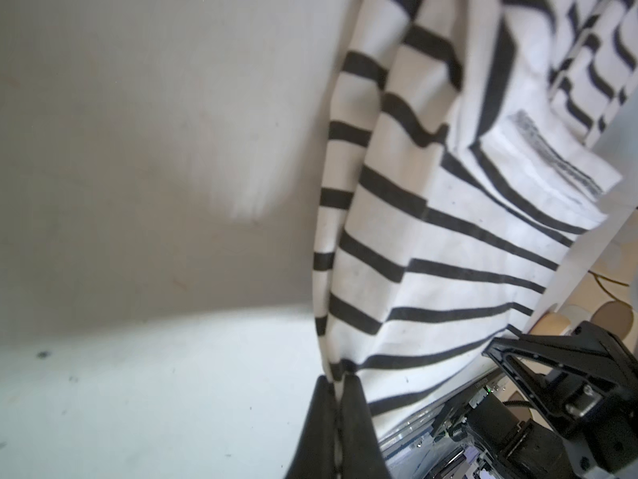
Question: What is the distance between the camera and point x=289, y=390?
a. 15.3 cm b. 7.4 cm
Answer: a

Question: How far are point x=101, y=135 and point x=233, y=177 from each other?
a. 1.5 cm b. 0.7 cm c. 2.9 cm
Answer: c

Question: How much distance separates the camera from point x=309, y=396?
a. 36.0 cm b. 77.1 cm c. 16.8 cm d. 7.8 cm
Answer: c

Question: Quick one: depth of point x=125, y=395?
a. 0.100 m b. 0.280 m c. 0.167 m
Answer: a

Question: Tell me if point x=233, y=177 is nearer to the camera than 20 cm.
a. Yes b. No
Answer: a

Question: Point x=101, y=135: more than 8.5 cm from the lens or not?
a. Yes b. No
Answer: b

